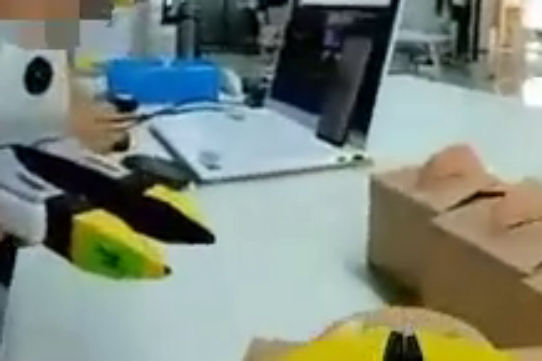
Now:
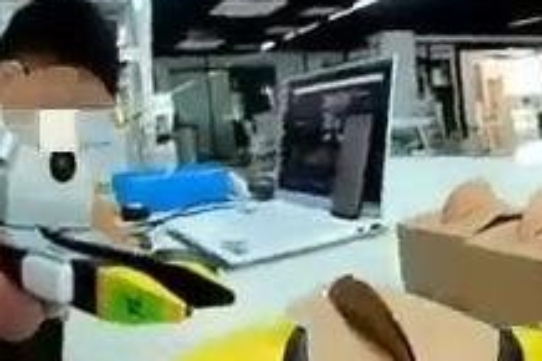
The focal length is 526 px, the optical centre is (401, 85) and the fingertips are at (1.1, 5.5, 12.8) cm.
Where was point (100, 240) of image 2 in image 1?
[76, 153]
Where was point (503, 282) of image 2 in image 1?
[464, 273]
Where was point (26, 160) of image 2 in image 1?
[1, 73]
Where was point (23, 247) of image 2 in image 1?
out of view
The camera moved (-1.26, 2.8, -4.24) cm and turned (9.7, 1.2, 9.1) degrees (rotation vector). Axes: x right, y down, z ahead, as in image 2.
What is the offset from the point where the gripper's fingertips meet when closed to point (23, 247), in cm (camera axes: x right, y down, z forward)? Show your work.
Same point in image 1: out of view, so can't triangulate
Depth ≈ 21.8 cm
Right of the camera ≈ -20.3 cm
Down from the camera ≈ 8.7 cm
From the fingertips = (right, down, depth) - fingertips = (-20.3, 8.7, 21.8) - (1.1, 5.5, 12.8) = (-21.4, 3.2, 9.0) cm
Would the fingertips close on that exact spot? no
